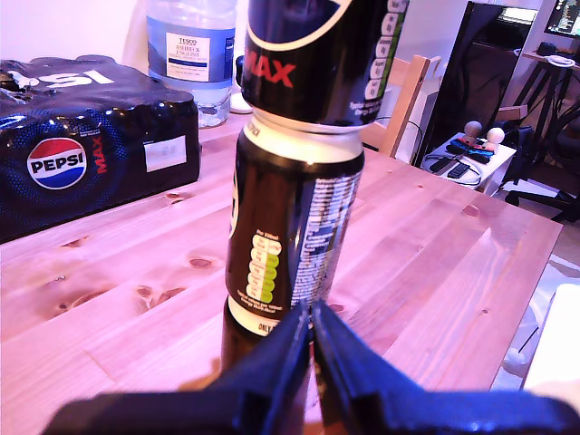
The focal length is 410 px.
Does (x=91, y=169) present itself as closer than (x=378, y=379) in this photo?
No

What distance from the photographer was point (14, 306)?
0.36 metres

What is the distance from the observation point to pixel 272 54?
0.16 metres

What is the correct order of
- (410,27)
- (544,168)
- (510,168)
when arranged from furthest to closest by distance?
(544,168)
(510,168)
(410,27)

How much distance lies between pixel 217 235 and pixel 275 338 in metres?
0.41

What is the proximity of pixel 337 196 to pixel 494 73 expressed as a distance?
2.67 m

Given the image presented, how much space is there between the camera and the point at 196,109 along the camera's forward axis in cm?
55.4

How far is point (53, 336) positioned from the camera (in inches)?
13.52

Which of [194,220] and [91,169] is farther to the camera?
[194,220]

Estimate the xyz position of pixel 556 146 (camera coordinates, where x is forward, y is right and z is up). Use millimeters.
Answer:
(2052, 1298, 380)

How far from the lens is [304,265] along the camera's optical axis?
0.21 meters

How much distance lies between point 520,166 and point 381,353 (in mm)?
2634

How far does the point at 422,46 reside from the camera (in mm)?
1656

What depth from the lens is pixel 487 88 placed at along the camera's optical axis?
98.15 inches

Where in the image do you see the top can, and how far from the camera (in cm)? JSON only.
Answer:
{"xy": [317, 54], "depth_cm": 15.3}

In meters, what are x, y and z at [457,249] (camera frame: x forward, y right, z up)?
(0.550, 0.215, -0.036)

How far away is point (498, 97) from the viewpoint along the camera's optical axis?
2473 mm

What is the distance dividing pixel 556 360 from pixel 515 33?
2.42 meters
